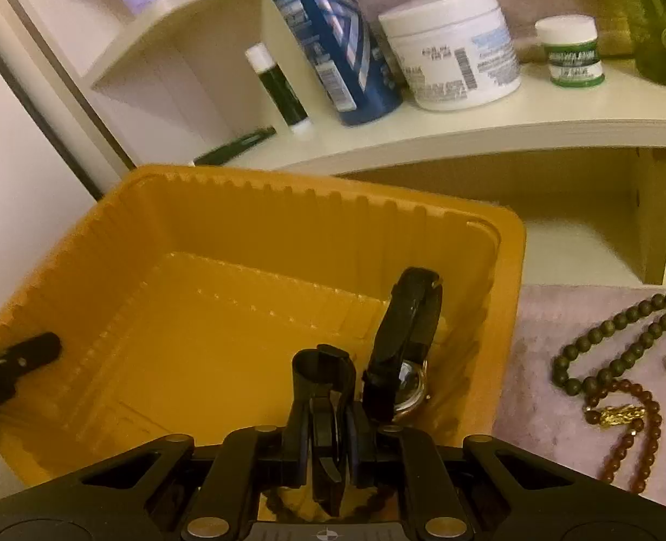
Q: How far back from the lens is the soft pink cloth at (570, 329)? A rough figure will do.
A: 18 centimetres
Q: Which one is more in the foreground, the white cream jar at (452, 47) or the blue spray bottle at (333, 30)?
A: The white cream jar
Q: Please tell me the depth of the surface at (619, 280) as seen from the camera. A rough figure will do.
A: 19 centimetres
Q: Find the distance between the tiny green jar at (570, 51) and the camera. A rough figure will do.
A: 15 centimetres
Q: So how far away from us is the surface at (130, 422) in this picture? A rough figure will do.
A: 21 centimetres
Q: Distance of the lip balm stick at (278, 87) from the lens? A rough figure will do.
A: 25 centimetres
